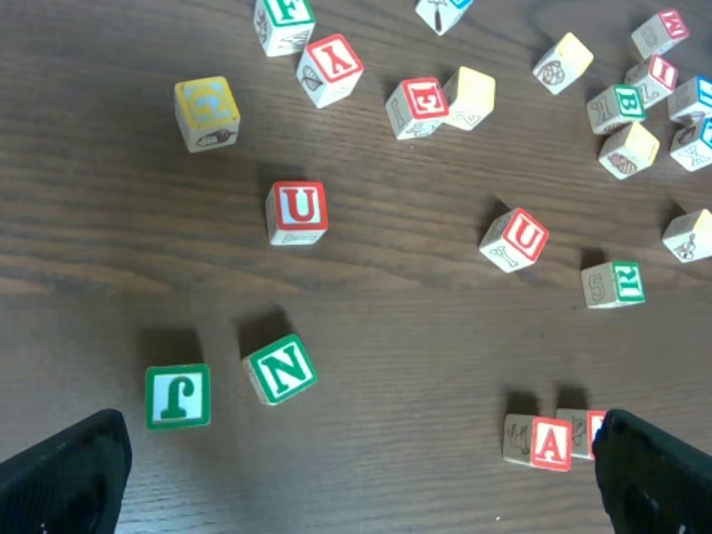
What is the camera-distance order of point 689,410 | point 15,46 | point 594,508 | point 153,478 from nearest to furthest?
1. point 153,478
2. point 15,46
3. point 594,508
4. point 689,410

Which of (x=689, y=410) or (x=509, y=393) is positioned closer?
(x=509, y=393)

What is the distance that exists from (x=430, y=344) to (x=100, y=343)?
0.651 ft

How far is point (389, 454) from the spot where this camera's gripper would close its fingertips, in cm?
21.7

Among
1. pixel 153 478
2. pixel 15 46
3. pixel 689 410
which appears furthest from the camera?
pixel 689 410

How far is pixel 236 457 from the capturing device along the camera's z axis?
0.267m

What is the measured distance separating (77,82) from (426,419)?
0.298 metres

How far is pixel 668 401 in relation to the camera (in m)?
0.377

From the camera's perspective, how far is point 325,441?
0.935ft

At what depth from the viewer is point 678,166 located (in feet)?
1.471

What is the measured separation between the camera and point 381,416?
299 millimetres

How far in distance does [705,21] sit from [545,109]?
28.6cm

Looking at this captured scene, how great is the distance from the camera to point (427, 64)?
0.378m

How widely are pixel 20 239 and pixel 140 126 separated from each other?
0.306 ft

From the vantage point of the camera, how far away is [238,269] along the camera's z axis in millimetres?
292

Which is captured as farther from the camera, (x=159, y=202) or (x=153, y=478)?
(x=159, y=202)

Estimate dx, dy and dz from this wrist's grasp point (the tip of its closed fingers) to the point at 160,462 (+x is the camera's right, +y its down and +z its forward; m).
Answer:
(-0.103, 0.070, 0.159)

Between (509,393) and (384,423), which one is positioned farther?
(509,393)

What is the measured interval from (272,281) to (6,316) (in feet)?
0.457

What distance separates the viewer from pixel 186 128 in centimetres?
28.1

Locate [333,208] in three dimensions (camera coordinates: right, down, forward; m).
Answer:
(-0.015, -0.039, 0.322)

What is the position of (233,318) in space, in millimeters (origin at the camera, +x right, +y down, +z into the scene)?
(-72, 30, 284)

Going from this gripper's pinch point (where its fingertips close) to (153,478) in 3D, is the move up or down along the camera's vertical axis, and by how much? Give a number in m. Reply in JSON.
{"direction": "down", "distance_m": 0.077}

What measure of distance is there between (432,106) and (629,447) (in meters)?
0.286

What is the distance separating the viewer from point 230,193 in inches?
11.88

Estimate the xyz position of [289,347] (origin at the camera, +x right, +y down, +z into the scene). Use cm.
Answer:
(-3.5, 4.4, 26.0)

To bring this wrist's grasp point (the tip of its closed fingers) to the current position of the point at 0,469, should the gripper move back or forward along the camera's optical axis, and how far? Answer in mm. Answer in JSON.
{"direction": "back", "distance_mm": 25}
